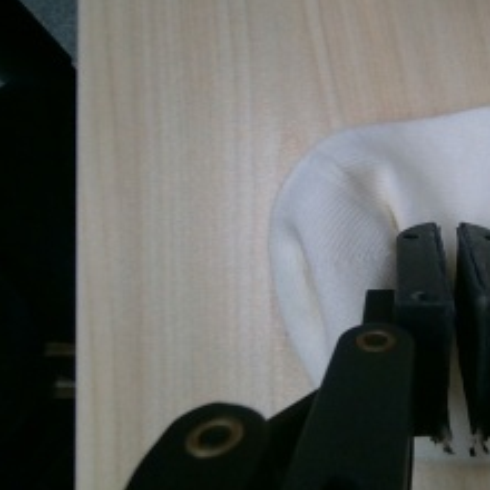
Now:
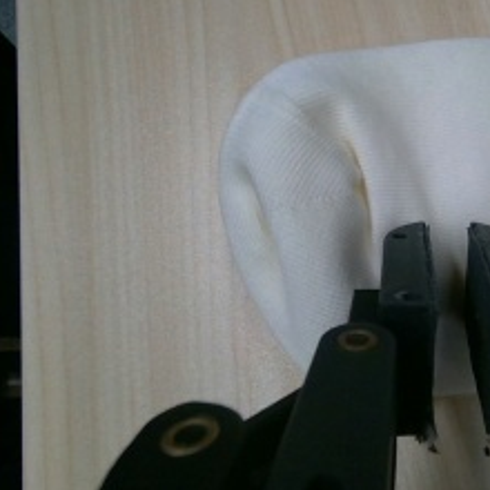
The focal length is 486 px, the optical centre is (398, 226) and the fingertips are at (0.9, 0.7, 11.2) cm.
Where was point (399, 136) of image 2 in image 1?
[438, 195]
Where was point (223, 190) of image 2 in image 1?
[273, 246]
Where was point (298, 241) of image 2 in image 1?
[339, 296]
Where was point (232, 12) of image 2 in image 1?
[278, 57]
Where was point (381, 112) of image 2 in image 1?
[422, 178]
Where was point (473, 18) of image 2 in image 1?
out of view
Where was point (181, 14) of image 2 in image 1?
[229, 59]
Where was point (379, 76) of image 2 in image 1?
[421, 146]
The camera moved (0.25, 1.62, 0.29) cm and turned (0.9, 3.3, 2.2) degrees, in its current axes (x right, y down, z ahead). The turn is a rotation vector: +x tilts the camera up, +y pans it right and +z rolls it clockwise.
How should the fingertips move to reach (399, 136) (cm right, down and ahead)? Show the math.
In image 1: (438, 195)
Lens distortion: small
Corrected for the turn = (438, 195) rotated by (-0.9, -3.3, -2.2) degrees = (409, 202)
Parallax in y = 202 − 136 = 66 px
Pixels from centre = 202 − 226 = -24 px
Depth = (focal length × move down − pixels from centre × move ahead) ÷ parallax = (486 × 1.62 − (-24) × 0.29) ÷ 66 = (787.32 − (-6.96)) ÷ 66 = 794.28 ÷ 66 = 12.0 cm
Right of the camera = (x − centre x) × depth ÷ focal length = (399 − 398) × 12.0 ÷ 486 = 0.0 cm
Down from the camera = (y − centre y) × depth ÷ focal length = (136 − 226) × 12.0 ÷ 486 = -2.2 cm
Offset = (right, down, depth) − fingertips = (0.0, -2.2, 12.0) − (0.9, 0.7, 11.2) = (-0.9, -2.9, 0.8) cm
Between the fingers? no
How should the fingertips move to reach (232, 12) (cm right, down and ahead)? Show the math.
In image 1: (278, 57)
Lens distortion: small
Corrected for the turn = (278, 57) rotated by (-0.9, -3.3, -2.2) degrees = (242, 68)
Parallax in y = 68 − 12 = 56 px
Pixels from centre = 68 − 226 = -158 px
Depth = (focal length × move down − pixels from centre × move ahead) ÷ parallax = (486 × 1.62 − (-158) × 0.29) ÷ 56 = (787.32 − (-45.82)) ÷ 56 = 833.14 ÷ 56 = 14.9 cm
Right of the camera = (x − centre x) × depth ÷ focal length = (232 − 398) × 14.9 ÷ 486 = -5.1 cm
Down from the camera = (y − centre y) × depth ÷ focal length = (12 − 226) × 14.9 ÷ 486 = -6.6 cm
Offset = (right, down, depth) − fingertips = (-5.1, -6.6, 14.9) − (0.9, 0.7, 11.2) = (-6.0, -7.3, 3.7) cm
Between the fingers? no
